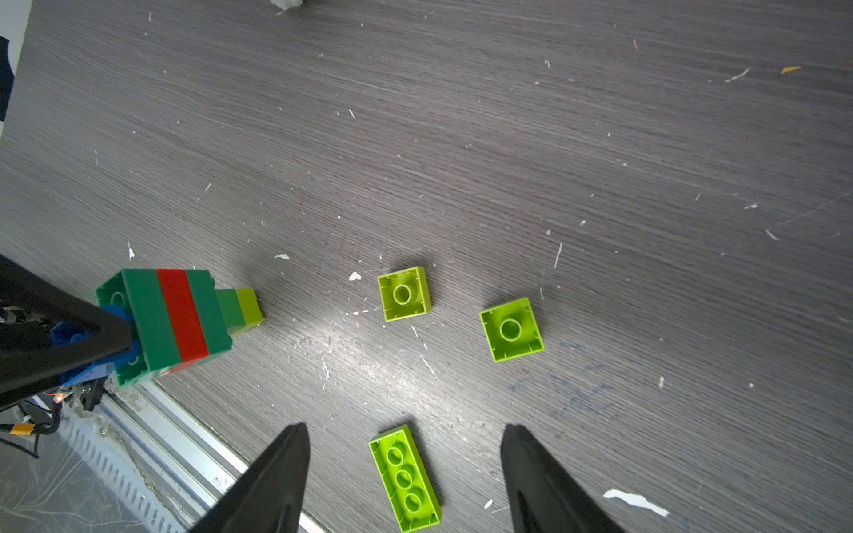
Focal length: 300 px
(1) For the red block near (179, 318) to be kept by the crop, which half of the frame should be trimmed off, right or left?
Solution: right
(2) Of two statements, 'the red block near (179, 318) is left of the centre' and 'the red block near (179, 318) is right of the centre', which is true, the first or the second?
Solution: the first
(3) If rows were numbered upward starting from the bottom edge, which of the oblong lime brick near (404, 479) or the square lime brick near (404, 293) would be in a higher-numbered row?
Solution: the square lime brick
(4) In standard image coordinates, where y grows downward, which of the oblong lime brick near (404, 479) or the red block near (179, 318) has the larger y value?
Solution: the oblong lime brick
